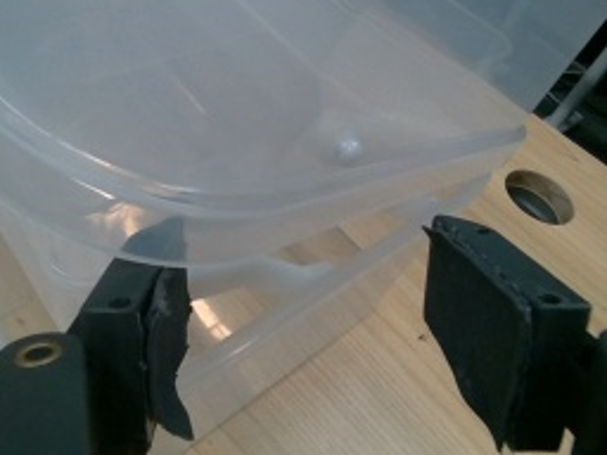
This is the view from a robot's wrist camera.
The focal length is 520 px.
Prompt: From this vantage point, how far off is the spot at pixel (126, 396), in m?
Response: The depth is 0.072 metres.

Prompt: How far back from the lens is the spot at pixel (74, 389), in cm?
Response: Depth: 5.9 centimetres.

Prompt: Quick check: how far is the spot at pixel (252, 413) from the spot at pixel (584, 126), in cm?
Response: About 179.4 centimetres, straight-line.

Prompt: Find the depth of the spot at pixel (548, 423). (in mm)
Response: I'd estimate 75 millimetres.

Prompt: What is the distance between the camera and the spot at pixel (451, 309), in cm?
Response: About 9.2 centimetres from the camera.

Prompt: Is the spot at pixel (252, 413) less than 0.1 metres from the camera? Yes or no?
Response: no

